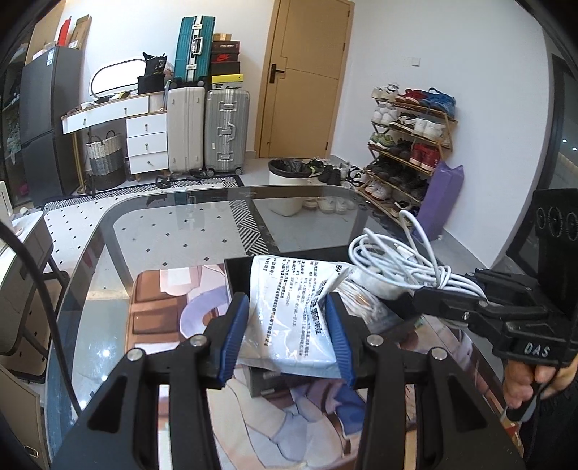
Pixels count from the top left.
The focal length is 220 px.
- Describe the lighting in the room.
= Bright and even
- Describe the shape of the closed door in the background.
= The door is a tall rectangle.
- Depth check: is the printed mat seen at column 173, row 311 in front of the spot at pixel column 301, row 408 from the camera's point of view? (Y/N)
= N
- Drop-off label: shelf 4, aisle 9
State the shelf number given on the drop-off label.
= The shelf number is 4.
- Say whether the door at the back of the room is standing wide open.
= No, the door is closed.
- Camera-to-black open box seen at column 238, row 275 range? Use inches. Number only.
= 9
